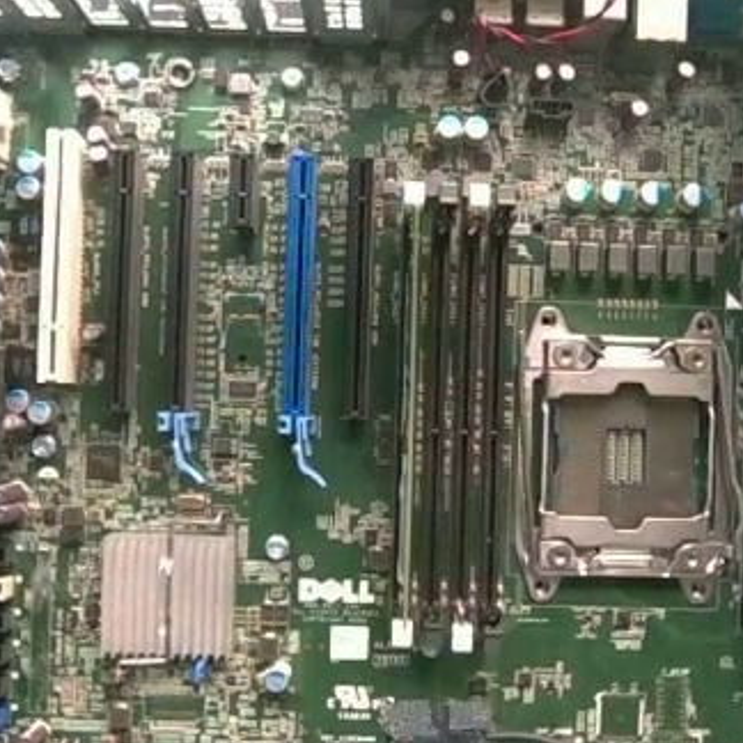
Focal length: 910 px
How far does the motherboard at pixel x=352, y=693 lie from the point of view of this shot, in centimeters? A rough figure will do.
Its depth is about 32 centimeters.
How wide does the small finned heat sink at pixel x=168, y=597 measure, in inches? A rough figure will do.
Probably around 2 inches.
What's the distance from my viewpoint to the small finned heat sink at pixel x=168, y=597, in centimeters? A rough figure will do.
I'd estimate 31 centimeters.
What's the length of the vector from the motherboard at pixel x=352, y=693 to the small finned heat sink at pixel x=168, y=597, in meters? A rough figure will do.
Approximately 0.07 meters.
